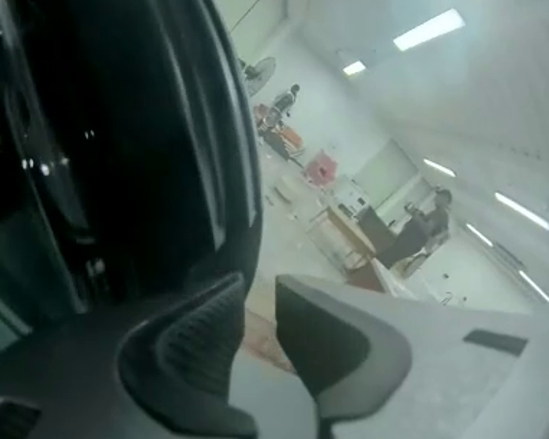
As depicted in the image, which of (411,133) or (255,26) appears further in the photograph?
(411,133)

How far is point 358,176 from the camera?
601.1cm

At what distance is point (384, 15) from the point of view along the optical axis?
2034 millimetres

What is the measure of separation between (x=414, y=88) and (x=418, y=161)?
3.082 meters

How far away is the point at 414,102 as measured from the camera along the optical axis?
3.727 meters

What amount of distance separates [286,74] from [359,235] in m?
4.385

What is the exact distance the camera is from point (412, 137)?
206.13 inches

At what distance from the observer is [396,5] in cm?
168.9

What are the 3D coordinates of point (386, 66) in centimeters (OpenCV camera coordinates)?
(226.9, -285.7, 330.6)

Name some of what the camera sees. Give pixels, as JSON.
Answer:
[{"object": "door", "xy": [110, 81]}]

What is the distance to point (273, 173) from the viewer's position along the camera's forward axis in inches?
155.38

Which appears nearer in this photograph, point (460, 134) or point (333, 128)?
point (460, 134)

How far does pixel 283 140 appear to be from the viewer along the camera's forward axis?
17.969ft

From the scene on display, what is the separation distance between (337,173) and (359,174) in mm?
640

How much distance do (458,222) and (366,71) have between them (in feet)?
16.999

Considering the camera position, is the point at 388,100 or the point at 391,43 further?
the point at 388,100

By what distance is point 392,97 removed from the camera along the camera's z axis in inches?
169.11

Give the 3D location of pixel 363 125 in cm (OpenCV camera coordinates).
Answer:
(250.9, -249.2, 537.8)
